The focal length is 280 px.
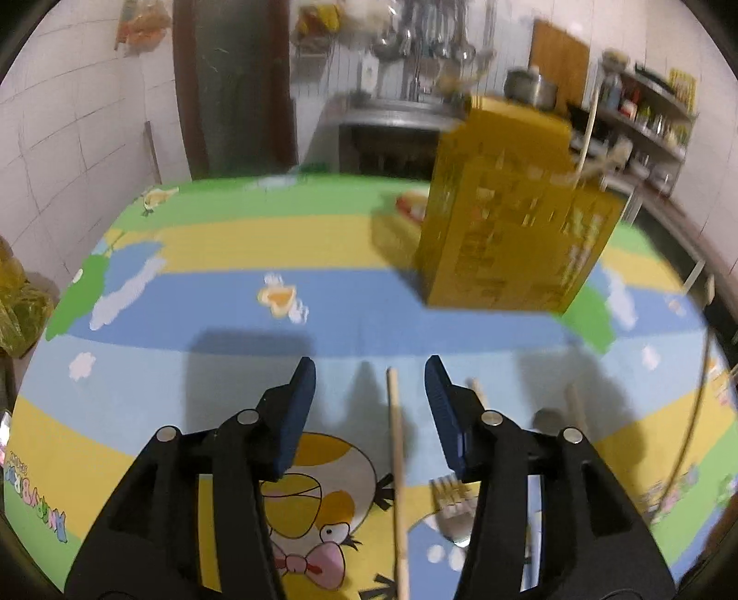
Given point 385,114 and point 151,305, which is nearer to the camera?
point 151,305

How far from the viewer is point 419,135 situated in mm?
859

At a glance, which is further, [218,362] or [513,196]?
[218,362]

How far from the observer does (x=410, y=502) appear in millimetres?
132

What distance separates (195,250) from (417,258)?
9.57 inches

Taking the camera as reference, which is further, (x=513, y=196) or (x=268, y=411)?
(x=513, y=196)

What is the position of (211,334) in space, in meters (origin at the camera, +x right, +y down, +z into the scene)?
(-0.127, 0.033, 0.204)

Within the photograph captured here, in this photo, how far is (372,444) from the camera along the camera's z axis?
0.516 feet

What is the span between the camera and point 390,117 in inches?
29.61

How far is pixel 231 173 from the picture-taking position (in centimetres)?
138.3

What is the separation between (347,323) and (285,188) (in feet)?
0.836

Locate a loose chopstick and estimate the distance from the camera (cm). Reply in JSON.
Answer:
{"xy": [396, 466], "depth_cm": 14.8}

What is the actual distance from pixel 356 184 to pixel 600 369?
38.0 cm

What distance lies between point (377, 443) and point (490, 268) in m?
0.149

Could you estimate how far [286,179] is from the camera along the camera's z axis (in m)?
0.396

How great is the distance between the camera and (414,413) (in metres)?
0.173

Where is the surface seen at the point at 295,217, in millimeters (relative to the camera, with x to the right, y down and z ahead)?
(-87, -91, 323)

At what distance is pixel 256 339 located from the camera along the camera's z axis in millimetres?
205

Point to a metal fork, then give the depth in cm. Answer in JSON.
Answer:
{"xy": [454, 502], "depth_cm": 13.1}
